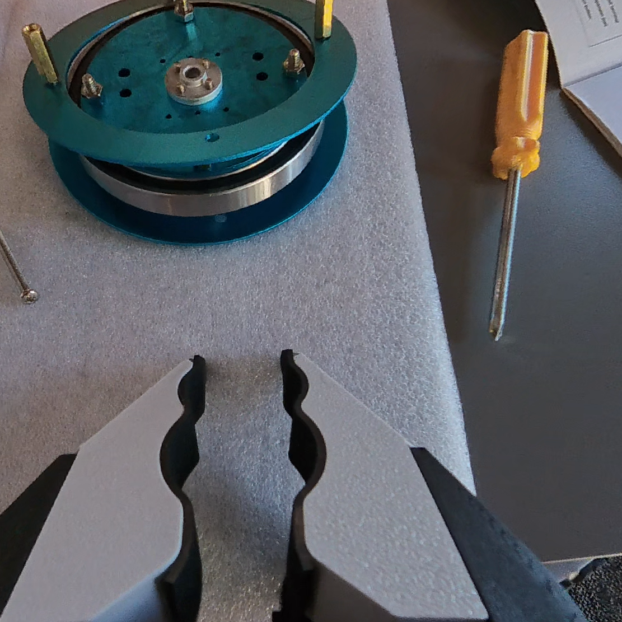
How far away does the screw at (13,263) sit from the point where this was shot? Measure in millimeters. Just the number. 155
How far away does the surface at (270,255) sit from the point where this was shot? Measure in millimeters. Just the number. 174
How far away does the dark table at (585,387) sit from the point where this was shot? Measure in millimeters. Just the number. 167
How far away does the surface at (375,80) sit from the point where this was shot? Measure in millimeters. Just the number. 227
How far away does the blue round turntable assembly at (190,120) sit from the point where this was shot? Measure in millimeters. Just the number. 165
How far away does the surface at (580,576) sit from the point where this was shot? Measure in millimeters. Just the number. 772
